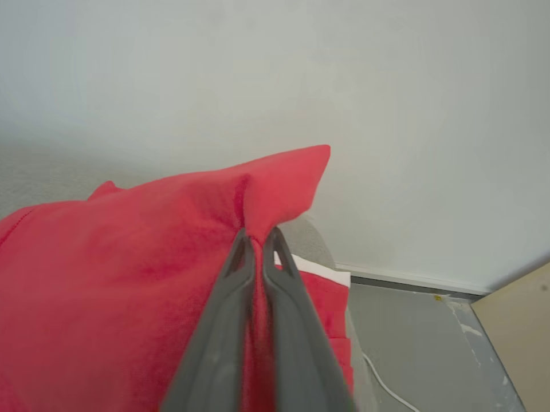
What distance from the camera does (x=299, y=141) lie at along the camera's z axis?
416 millimetres

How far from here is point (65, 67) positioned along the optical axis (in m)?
0.334

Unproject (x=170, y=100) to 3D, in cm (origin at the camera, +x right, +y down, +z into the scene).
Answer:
(-13.4, -13.4, 36.8)

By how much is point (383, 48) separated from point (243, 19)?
16.5 centimetres

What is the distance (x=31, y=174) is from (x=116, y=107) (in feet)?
0.505

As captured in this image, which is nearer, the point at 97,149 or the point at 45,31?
the point at 45,31

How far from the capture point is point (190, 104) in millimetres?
373

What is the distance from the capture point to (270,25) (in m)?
0.324

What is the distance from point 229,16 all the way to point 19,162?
257 mm

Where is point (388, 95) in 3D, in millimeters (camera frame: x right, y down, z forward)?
(149, -145, 380)

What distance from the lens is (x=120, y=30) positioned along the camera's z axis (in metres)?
0.315

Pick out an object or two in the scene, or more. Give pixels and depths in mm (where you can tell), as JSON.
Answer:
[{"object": "garment", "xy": [103, 274]}, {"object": "pale wall", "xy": [419, 114], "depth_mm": 403}]

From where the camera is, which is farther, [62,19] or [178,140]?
[178,140]

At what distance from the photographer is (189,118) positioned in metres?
0.385

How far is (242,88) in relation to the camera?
0.366 metres

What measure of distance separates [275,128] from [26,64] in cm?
30.9

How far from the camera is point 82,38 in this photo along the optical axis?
31.7cm
